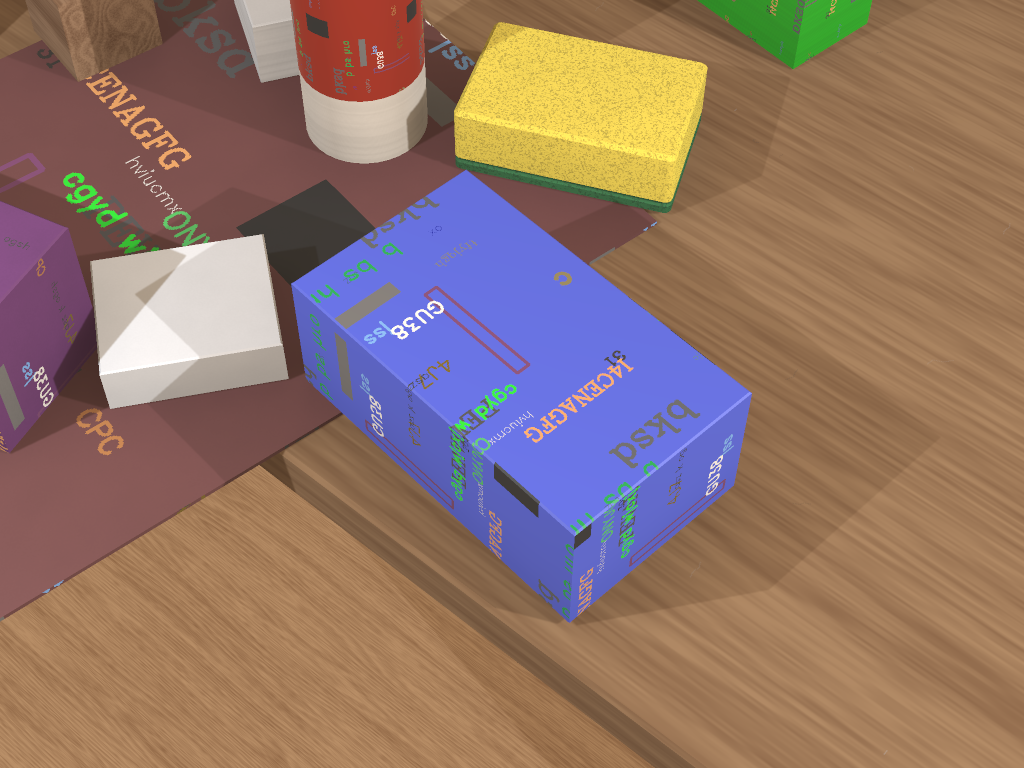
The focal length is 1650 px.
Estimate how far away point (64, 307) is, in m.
0.689
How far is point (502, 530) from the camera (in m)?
0.642
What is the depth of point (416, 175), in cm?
79.2
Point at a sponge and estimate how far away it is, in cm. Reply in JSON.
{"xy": [580, 116], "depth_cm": 76.4}
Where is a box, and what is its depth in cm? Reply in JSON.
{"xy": [521, 389], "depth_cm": 63.2}
